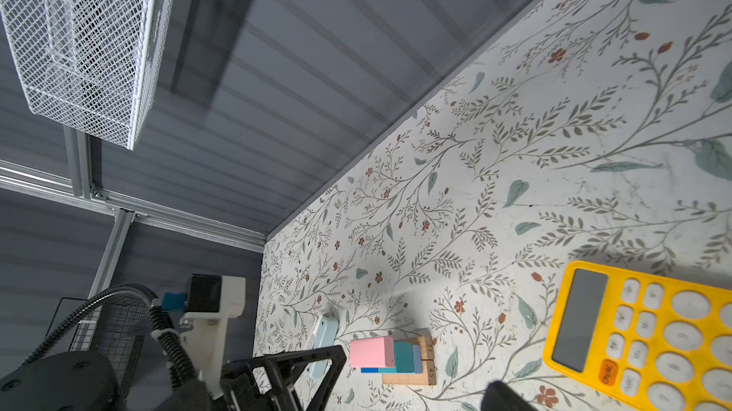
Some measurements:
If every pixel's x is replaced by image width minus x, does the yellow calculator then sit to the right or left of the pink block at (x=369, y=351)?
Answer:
left
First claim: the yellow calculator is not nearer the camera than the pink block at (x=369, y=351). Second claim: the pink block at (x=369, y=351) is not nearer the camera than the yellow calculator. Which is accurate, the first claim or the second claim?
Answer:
the second claim
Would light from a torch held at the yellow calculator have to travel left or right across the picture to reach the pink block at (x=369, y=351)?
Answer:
left
